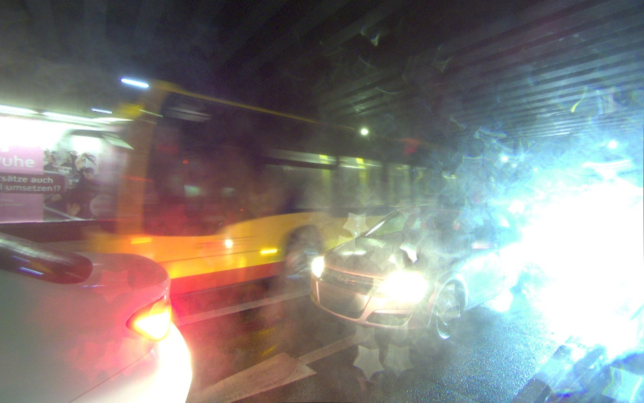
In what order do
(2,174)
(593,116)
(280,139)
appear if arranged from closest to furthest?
(280,139) < (2,174) < (593,116)

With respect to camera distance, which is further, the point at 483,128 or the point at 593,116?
the point at 483,128

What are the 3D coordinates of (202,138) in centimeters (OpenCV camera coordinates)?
(-156, -77, 448)

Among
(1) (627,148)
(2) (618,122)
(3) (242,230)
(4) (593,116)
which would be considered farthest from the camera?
(1) (627,148)

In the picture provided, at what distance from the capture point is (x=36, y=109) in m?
7.88

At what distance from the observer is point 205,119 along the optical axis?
14.6ft

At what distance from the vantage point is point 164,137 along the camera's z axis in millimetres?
4073

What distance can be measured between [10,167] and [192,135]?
6998 millimetres

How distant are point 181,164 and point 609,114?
1855 cm

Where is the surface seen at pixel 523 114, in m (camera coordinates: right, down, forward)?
(9.65, -3.78, 15.66)

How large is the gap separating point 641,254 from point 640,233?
7.18 meters

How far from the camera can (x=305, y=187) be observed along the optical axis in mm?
5903

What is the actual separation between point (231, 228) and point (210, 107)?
63.9 inches

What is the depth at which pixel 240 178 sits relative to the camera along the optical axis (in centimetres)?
497

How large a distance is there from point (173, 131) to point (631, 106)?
57.4 feet

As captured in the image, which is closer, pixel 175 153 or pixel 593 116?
pixel 175 153

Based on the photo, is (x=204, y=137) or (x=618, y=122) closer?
(x=204, y=137)

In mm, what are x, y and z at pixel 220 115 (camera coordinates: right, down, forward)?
(-1340, -1085, 4569)

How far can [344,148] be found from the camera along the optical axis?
6.43 meters

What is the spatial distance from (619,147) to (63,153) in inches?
3169

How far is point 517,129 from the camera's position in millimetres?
18744

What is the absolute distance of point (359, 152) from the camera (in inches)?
261

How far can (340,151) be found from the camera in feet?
20.5
